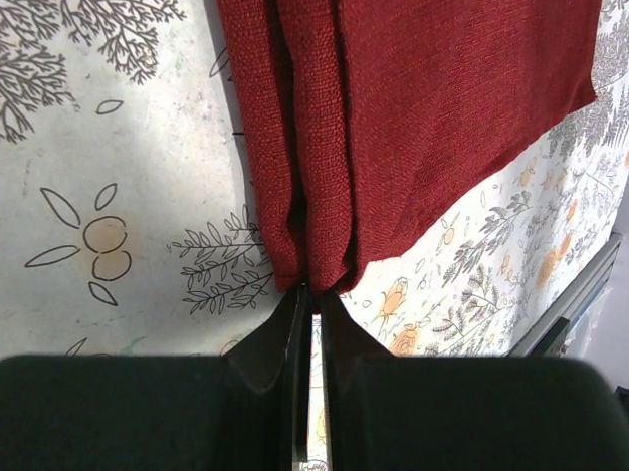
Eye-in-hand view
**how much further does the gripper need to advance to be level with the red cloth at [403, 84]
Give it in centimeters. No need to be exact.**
5

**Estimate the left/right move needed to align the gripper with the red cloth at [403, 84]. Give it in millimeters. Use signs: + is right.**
31

